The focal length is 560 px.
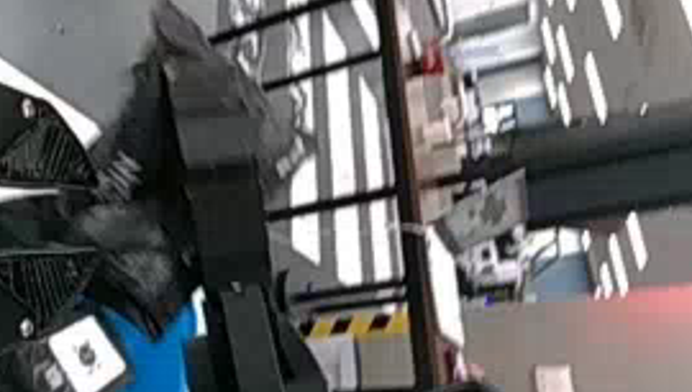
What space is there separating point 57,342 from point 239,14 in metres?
2.795

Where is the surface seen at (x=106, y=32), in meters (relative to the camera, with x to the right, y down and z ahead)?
(-0.841, -0.578, 1.871)

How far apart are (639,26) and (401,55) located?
5.364m

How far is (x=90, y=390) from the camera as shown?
0.426m

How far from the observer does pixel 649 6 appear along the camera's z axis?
5.632 metres

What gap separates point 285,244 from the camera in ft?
9.961

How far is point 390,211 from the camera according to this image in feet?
17.599

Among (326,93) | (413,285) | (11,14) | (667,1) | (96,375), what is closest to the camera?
(96,375)

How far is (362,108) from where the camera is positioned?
5.263m

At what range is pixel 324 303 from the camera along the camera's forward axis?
3.061 m

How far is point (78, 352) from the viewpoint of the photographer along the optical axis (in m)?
0.428

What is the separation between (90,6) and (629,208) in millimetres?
1818

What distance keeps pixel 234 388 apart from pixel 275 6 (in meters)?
3.556

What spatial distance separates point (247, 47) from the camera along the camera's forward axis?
300.9 cm

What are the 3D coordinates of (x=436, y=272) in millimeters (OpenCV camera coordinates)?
(212, 186, 1364)

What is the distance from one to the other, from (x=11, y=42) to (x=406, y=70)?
110.0 cm

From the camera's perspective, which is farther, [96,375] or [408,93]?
[408,93]

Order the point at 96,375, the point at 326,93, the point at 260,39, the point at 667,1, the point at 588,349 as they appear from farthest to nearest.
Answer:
the point at 667,1 > the point at 326,93 > the point at 260,39 > the point at 588,349 > the point at 96,375

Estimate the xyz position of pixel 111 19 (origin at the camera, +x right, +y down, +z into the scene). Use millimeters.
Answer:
(-836, -634, 1905)

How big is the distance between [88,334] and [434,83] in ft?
4.780

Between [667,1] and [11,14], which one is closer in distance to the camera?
[11,14]

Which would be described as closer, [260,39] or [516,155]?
[516,155]

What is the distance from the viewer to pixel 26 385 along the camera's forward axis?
36.9 cm
